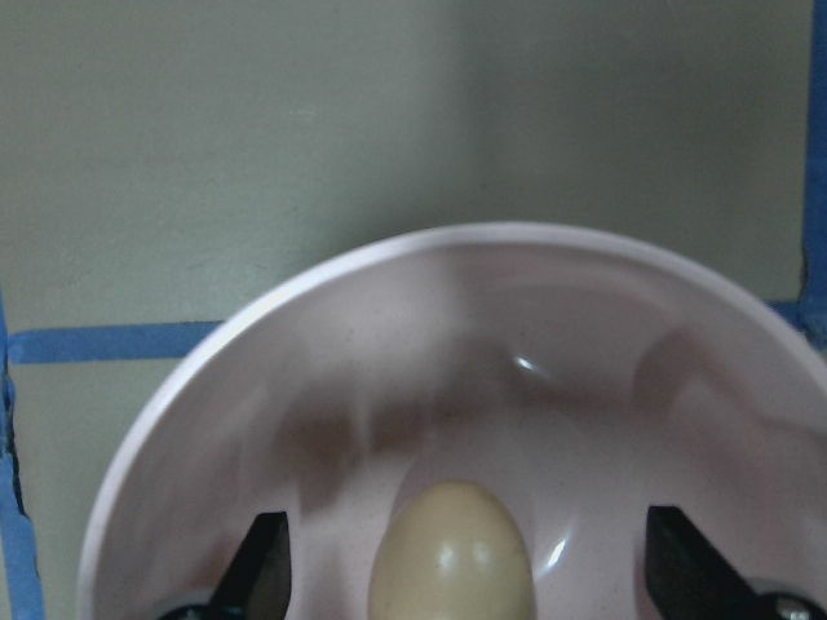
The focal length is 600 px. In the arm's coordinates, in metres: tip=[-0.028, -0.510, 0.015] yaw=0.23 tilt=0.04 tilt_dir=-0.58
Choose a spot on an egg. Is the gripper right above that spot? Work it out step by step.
Egg: pixel (452, 556)
Going straight down, the gripper lands at: (463, 526)
Offset right in the picture: about -0.004 m
Offset up in the picture: about 0.000 m
Picture right, in the arm's axes = (cos(yaw), sin(yaw)) = (cos(0.23), sin(0.23)) = (0.974, 0.228)
Picture up, in the arm's axes = (-sin(yaw), cos(yaw)) = (-0.228, 0.974)
Move = offset right * picture right + offset up * picture up = -0.004 * (0.974, 0.228) + 0.000 * (-0.228, 0.974) = (-0.004, -0.001) m
New position = tip + move = (-0.028, -0.510) + (-0.004, -0.001) = (-0.032, -0.511) m
Distance to move = sqrt((-0.004)^2 + (-0.001)^2) = 0.004 m
Lined up (within 0.02 m)? 0.004 < 0.02, so yes
